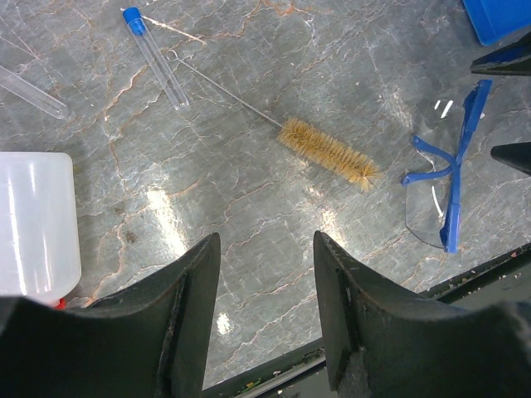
**Lateral offset, tool tip to the tan-bristled tube brush (cm)?**
right: 3.5 centimeters

**How far apart sideways are the gripper tips and the white bottle, and in what direction (cm)?**
left: 15.9 centimeters

**What is the projected distance from the fingertips to the tan-bristled tube brush along the approach direction (cm)?**
around 13.4 centimeters

